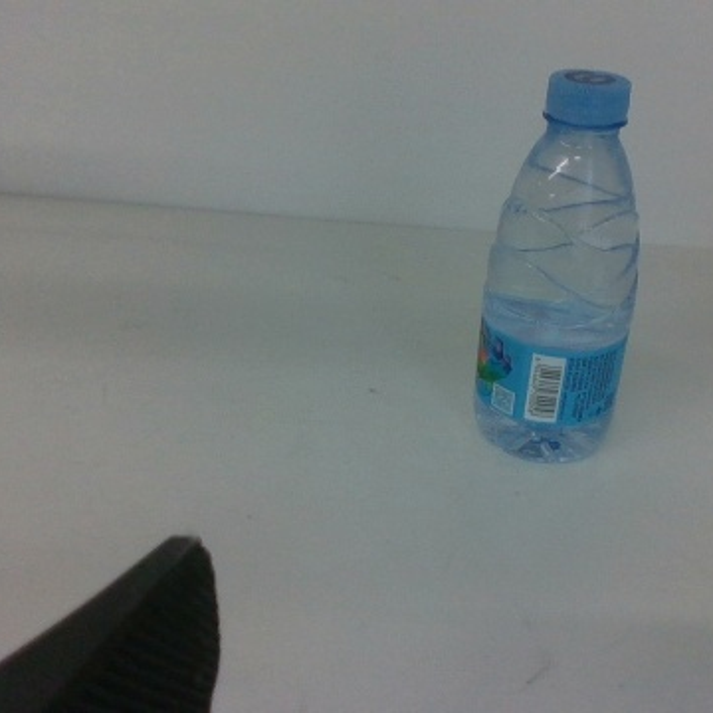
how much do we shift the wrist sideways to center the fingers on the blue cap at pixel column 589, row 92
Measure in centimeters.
Estimate: 5.2 centimeters to the right.
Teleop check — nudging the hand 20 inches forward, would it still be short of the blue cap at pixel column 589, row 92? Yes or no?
No
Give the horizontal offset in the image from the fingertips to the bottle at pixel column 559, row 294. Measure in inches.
Just about 1.7 inches to the right.
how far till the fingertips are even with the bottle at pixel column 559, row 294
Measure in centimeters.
25.8 centimeters more.
